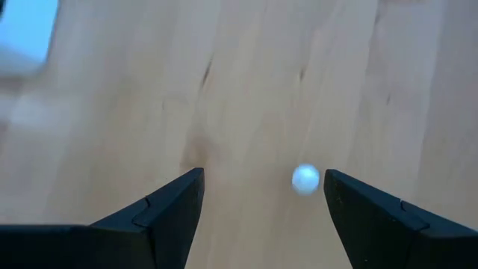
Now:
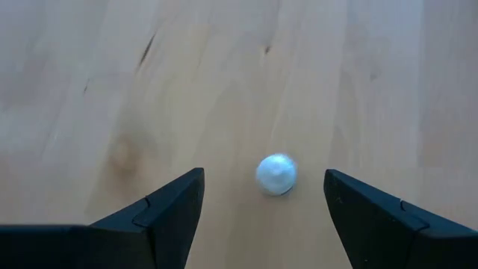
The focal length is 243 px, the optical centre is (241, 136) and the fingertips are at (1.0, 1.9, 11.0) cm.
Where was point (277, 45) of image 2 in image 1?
[309, 72]
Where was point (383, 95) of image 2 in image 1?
[395, 117]
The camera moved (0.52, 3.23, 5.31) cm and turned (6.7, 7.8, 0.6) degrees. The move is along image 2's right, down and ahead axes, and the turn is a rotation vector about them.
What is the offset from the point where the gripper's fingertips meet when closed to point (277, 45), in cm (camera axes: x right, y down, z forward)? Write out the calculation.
In image 1: (309, 72)
Lens distortion: small
With the camera's turn undone = (309, 72) rotated by (-6.7, -7.8, -0.6) degrees = (273, 102)
Parallax in y = 102 − 45 = 57 px
Pixels from centre = 102 − 136 = -34 px
Depth = (focal length × move down − pixels from centre × move ahead) ÷ parallax = (243 × 3.23 − (-34) × 5.31) ÷ 57 = (784.89 − (-180.54)) ÷ 57 = 965.43 ÷ 57 = 16.9 cm
Right of the camera = (x − centre x) × depth ÷ focal length = (277 − 241) × 16.9 ÷ 243 = 2.5 cm
Down from the camera = (y − centre y) × depth ÷ focal length = (45 − 136) × 16.9 ÷ 243 = -6.3 cm
Offset = (right, down, depth) − fingertips = (2.5, -6.3, 16.9) − (1.0, 1.9, 11.0) = (1.5, -8.2, 5.9) cm
If I closed now, would that point be between the fingertips? no
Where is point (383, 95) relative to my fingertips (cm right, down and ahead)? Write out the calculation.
In image 1: (395, 117)
Lens distortion: small
With the camera's turn undone = (395, 117) rotated by (-6.7, -7.8, -0.6) degrees = (352, 145)
Parallax in y = 145 − 95 = 50 px
Pixels from centre = 145 − 136 = 9 px
Depth = (focal length × move down − pixels from centre × move ahead) ÷ parallax = (243 × 3.23 − 9 × 5.31) ÷ 50 = (784.89 − 47.79) ÷ 50 = 737.1 ÷ 50 = 14.7 cm
Right of the camera ≈ 8.7 cm
Down from the camera ≈ -2.6 cm
Offset = (right, down, depth) − fingertips = (8.7, -2.6, 14.7) − (1.0, 1.9, 11.0) = (7.7, -4.5, 3.7) cm
If I closed now, would that point be between the fingertips? no
